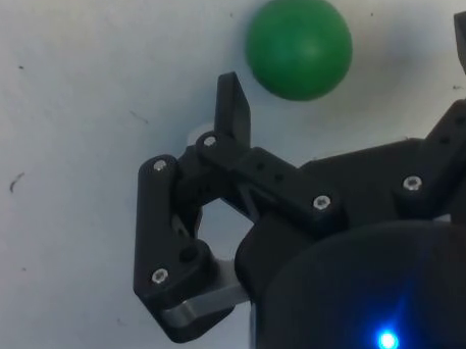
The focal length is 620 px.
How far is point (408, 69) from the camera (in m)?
0.289
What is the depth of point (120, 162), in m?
0.315
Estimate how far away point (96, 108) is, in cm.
29.3
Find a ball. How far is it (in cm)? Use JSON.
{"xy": [300, 46], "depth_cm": 23.6}
